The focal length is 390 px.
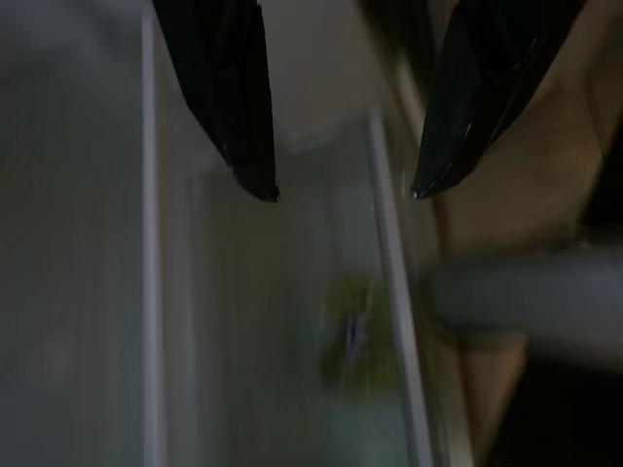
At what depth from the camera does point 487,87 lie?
7.2cm

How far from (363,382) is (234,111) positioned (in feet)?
1.699

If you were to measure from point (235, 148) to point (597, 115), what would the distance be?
2.317 feet

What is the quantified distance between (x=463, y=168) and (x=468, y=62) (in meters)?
0.024

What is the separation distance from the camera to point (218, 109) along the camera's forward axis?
76 millimetres

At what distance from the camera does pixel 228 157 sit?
8.9 cm

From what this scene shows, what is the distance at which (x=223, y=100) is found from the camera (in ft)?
0.244

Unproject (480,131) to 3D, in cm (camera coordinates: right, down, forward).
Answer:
(3.5, -2.3, 8.0)

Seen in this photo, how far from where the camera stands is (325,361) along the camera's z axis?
55.6 cm

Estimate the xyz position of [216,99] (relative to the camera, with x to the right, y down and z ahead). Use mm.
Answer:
(-18, -27, 74)

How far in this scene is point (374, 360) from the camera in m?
0.525

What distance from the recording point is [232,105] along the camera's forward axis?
0.075m

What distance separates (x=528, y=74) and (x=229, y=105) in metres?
0.055

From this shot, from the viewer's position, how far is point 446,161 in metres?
0.091

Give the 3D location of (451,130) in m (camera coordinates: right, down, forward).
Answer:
(0.031, -0.024, 0.086)

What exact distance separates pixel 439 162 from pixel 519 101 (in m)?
0.024

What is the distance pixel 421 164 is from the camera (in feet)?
0.351
